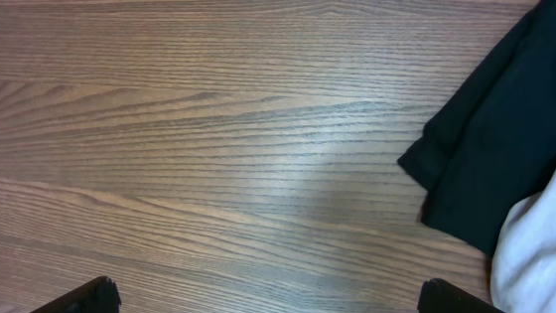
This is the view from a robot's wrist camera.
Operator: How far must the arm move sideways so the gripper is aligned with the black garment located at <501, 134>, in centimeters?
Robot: Right: 19.1 cm
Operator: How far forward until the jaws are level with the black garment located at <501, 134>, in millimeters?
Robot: 184 mm
